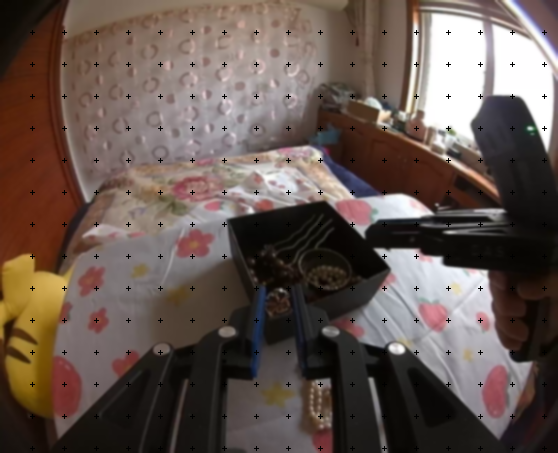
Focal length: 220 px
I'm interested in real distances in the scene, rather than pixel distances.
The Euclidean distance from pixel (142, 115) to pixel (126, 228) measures 4.4 feet.
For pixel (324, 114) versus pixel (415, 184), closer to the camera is pixel (415, 184).
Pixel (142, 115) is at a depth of 4.4 feet.
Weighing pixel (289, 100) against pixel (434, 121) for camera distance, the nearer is pixel (434, 121).
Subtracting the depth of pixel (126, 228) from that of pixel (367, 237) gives -1.7 feet.
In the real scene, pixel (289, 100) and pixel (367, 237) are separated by 6.8 feet, point to point.
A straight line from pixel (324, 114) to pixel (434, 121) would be 3.5 feet long.
